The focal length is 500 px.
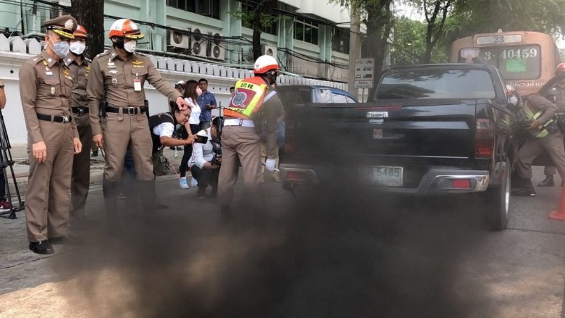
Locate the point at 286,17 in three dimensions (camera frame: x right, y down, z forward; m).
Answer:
(0.13, -5.19, 18.47)

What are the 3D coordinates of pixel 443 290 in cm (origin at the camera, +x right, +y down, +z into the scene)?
(105, 86, 330)

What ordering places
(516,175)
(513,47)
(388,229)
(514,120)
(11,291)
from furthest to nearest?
(513,47)
(516,175)
(514,120)
(388,229)
(11,291)

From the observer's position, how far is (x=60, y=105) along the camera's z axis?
428 cm

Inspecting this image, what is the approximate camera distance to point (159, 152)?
6344 mm

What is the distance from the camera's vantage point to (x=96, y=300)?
10.6ft

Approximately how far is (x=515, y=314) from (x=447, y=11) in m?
13.9

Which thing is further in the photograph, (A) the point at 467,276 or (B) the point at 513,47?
(B) the point at 513,47

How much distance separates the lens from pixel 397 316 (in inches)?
114

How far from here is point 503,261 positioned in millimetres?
4117

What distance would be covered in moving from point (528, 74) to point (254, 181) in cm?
838

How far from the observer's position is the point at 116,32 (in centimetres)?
453

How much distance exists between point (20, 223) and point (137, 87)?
2050 mm

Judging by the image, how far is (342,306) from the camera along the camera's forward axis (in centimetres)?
301

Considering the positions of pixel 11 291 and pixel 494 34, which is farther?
pixel 494 34

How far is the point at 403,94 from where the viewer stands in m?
6.41

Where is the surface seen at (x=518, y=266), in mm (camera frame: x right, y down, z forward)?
(1877, 858, 4004)

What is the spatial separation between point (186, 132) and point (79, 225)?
239cm

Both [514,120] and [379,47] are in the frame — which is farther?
[379,47]

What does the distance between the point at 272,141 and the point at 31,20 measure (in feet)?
37.9

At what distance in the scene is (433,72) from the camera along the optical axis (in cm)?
628

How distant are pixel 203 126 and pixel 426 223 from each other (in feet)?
13.8

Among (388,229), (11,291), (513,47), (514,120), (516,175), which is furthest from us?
(513,47)
